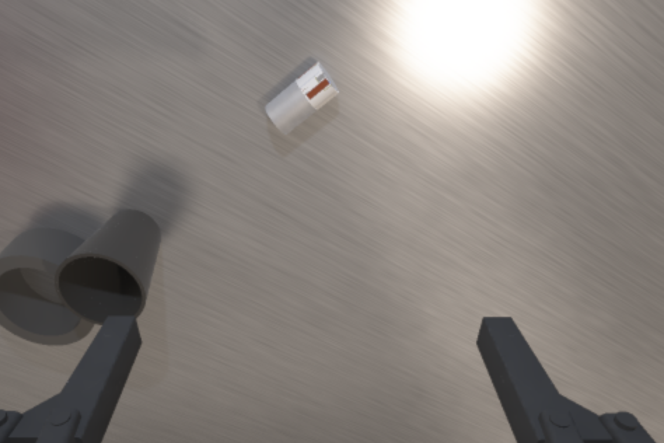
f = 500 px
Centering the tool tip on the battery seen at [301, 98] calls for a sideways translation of 5 millimetres to the left.
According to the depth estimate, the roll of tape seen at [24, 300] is 481 millimetres from the camera.
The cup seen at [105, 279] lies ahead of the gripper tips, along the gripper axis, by 238 millimetres.
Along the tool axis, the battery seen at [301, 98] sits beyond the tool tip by 257 millimetres.
